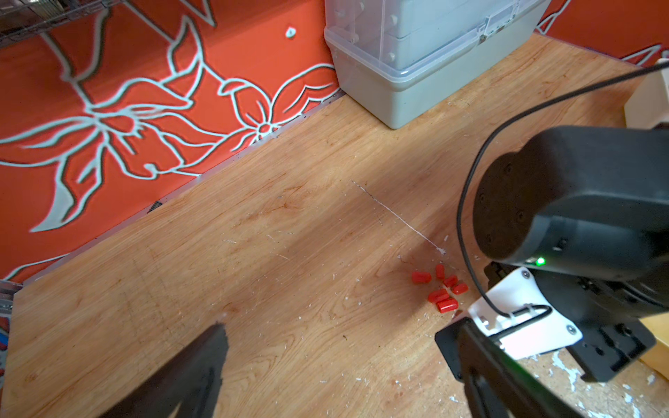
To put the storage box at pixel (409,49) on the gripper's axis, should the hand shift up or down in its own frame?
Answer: Up.
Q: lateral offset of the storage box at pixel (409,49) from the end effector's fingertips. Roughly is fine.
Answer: Right 10 centimetres.
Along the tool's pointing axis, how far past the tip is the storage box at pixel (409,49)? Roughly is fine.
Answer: Approx. 32 centimetres.
